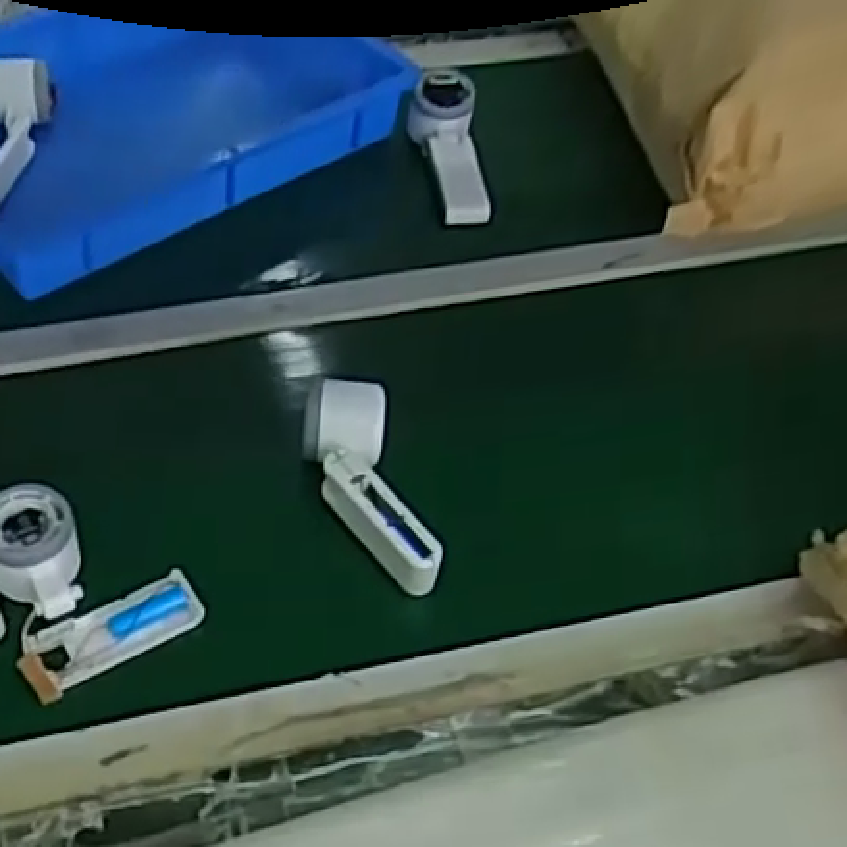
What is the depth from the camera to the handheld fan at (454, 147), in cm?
98.7
